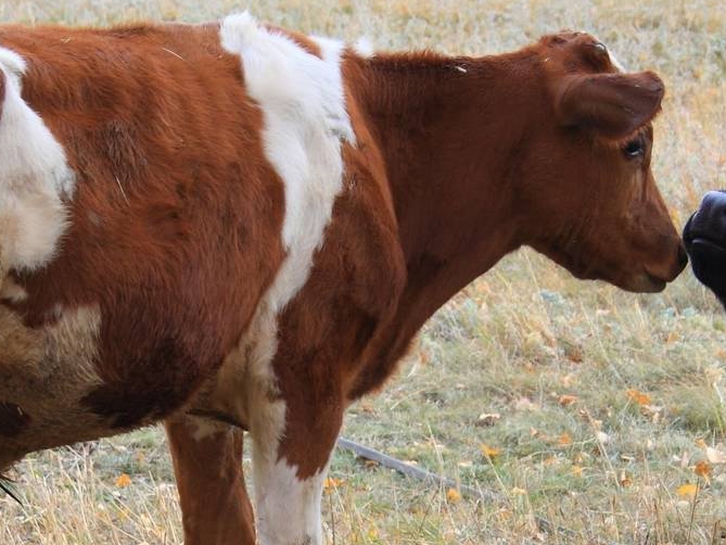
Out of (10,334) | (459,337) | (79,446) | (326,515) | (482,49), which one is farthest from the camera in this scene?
(482,49)

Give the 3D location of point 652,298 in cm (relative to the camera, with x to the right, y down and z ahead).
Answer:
(164, 15, 881)

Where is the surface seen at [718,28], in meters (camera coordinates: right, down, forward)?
(3.58, -2.44, 15.78)

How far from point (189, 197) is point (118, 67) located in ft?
1.22

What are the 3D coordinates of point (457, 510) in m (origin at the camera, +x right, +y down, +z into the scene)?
(0.37, 0.93, 6.04)

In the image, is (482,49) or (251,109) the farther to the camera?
(482,49)

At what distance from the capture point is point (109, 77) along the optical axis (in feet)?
12.4

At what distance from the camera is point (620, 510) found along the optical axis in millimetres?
5851

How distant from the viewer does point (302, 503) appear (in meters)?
4.07

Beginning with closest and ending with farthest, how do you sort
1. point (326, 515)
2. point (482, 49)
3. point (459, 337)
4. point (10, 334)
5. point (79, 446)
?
1. point (10, 334)
2. point (326, 515)
3. point (79, 446)
4. point (459, 337)
5. point (482, 49)

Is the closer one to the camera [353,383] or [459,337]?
[353,383]

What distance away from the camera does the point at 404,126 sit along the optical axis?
14.8 feet

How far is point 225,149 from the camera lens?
12.7 ft

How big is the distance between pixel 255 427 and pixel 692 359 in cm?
413

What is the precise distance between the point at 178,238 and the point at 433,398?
4.17 metres

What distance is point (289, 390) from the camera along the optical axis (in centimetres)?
401

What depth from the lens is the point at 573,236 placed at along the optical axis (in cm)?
472

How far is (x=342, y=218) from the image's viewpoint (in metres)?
4.08

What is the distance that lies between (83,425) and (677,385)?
4.35 metres

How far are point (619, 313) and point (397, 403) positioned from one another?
1.56m

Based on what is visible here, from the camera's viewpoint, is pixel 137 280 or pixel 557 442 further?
pixel 557 442

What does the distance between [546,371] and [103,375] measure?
4.43 metres

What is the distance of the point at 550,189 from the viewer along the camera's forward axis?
462 centimetres
